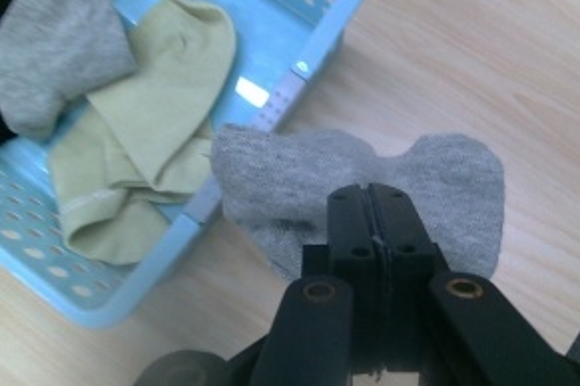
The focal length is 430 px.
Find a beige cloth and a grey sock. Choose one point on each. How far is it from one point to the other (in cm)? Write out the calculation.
Beige cloth: at (128, 160), depth ≈ 25.8 cm
Grey sock: at (60, 50), depth ≈ 25.3 cm
Gap across the image ≈ 7.5 cm
Depth gap = 25.8 - 25.3 = 0.5 cm
Distance = √(gap across the image² + depth gap²) = √(7.5² + 0.5²) = 7.5 cm
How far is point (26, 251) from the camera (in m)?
0.20
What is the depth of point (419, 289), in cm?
8.0
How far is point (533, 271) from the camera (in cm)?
26.5
